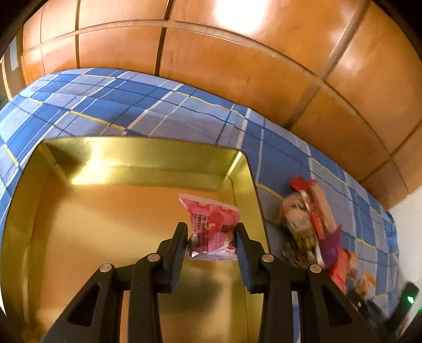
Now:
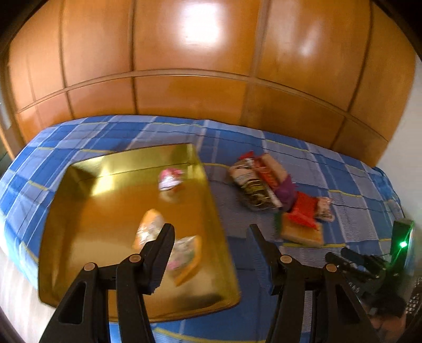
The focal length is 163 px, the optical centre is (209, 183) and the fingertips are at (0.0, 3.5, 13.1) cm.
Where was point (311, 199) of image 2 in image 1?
[345, 255]
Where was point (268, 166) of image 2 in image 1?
[317, 204]
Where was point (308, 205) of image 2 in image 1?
[343, 265]
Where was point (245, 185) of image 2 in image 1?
[299, 236]
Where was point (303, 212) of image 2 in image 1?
[339, 274]
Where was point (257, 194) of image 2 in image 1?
[307, 251]
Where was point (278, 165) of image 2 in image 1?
[327, 205]
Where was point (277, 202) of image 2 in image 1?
[320, 259]
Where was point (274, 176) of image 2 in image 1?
[322, 220]
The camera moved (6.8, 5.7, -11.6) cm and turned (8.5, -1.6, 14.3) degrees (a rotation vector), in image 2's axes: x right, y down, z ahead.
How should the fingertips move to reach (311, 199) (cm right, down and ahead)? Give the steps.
In image 1: (345, 255)
Lens distortion: too large to triangulate
Estimated depth ~ 28.5 cm
Right of the camera ~ 20.9 cm
Down from the camera ~ 3.2 cm
Offset = (right, down, depth) - fingertips = (20.9, 3.2, 28.5) - (0.0, 3.5, 13.1) = (20.9, -0.3, 15.4) cm
Would the fingertips close on that exact spot? no
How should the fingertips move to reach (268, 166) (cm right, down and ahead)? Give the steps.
In image 1: (317, 204)
Lens distortion: too large to triangulate
Estimated depth ~ 34.4 cm
Right of the camera ~ 13.0 cm
Down from the camera ~ -3.8 cm
Offset = (right, down, depth) - fingertips = (13.0, -3.8, 34.4) - (0.0, 3.5, 13.1) = (13.0, -7.3, 21.3) cm
Would the fingertips close on that exact spot? no
